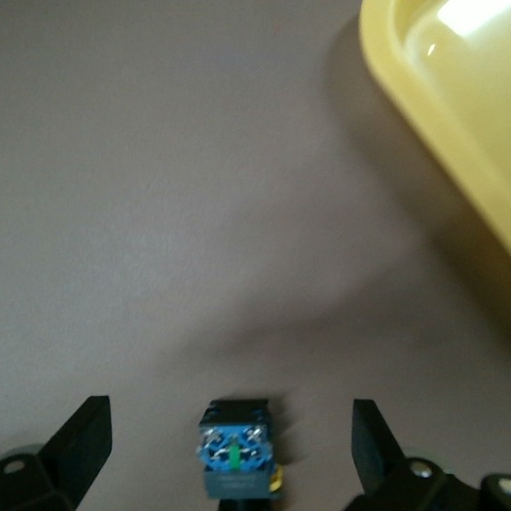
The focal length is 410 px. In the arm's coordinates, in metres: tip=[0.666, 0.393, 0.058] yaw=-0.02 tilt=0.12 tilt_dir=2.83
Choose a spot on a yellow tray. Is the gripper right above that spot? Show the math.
Yellow tray: at (495, 79)
Where the gripper would land: (254, 358)
Offset right in the picture: about 0.120 m
Offset up in the picture: about 0.140 m
Picture right, in the arm's axes = (cos(yaw), sin(yaw)) = (cos(-0.02), sin(-0.02)) = (1.000, -0.020)
Picture up, in the arm's axes = (-sin(yaw), cos(yaw)) = (0.020, 1.000)
Move = offset right * picture right + offset up * picture up = 0.120 * (1.000, -0.020) + 0.140 * (0.020, 1.000) = (0.123, 0.138) m
Goal = tip + move = (0.666, 0.393) + (0.123, 0.138) = (0.789, 0.531) m
Length of the move = sqrt(0.123^2 + 0.138^2) = 0.185 m
Lined up (within 0.02 m)? 0.185 >= 0.02, so no
